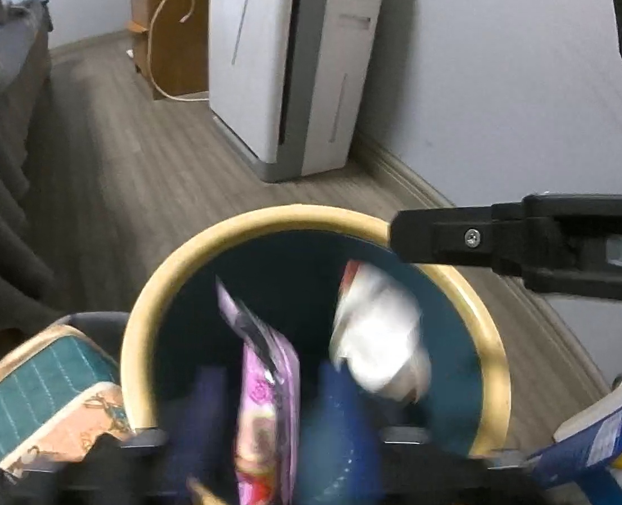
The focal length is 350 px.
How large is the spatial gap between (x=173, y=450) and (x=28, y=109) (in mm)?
1044

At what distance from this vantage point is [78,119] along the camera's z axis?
94.3cm

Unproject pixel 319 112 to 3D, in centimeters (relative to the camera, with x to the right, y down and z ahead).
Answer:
(2.3, -30.3, 70.8)

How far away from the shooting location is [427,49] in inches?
23.67

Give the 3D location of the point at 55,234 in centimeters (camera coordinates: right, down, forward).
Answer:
(-51.9, -5.0, 57.1)

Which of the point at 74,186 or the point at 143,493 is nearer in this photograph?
the point at 143,493

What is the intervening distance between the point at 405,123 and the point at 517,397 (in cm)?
60.7

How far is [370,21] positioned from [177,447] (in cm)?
76.7

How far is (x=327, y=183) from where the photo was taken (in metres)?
0.813

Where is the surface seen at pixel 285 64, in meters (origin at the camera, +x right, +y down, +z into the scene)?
(-0.040, -0.361, 0.592)

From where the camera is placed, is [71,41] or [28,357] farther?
[71,41]

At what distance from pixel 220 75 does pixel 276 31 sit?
0.315 meters

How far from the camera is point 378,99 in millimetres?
774

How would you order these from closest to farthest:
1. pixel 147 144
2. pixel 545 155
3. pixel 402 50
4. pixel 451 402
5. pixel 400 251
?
pixel 400 251 → pixel 451 402 → pixel 545 155 → pixel 402 50 → pixel 147 144

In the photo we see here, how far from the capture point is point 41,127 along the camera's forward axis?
2.957 ft

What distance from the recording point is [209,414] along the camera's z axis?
87mm

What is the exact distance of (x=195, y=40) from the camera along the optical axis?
3.174 ft

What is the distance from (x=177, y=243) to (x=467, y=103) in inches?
24.29

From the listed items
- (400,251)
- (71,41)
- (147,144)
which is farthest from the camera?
(71,41)

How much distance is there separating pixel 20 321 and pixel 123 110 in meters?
0.931

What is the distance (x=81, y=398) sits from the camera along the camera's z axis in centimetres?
17.3

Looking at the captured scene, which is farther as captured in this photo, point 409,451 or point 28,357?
point 28,357

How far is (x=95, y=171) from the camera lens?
732mm
